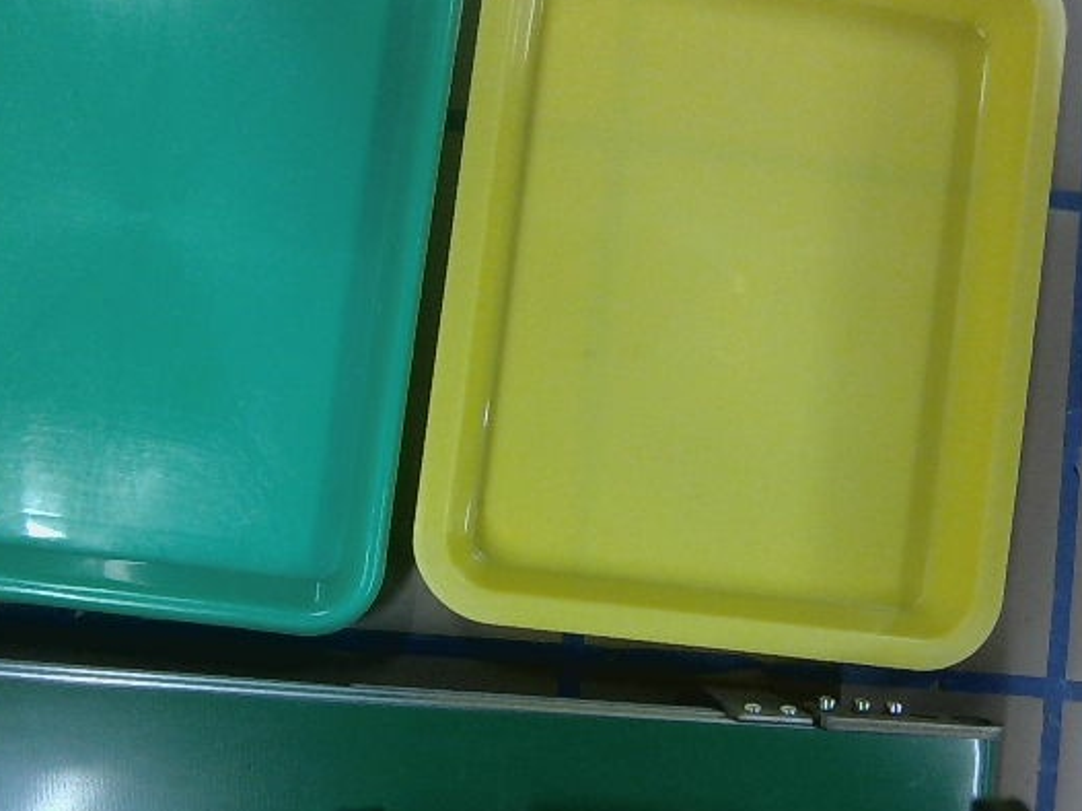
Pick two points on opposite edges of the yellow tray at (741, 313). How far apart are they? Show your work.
Real size ≈ 26.1 cm
Edge pixels: (451, 268), (1032, 333)
Apparent size = √((1032 − 451)² + (333 − 268)²) = 585 px
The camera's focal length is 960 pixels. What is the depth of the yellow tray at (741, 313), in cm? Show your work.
Depth = focal length × real size / apparent size = 960 × 26.1 / 585 = 42.8 cm
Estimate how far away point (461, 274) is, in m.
0.40
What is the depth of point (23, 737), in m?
0.35
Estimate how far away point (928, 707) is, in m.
0.46
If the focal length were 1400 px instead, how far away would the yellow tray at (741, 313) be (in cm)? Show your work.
Depth = focal length × real size / apparent size = 1400 × 26.1 / 585 = 62.5 cm
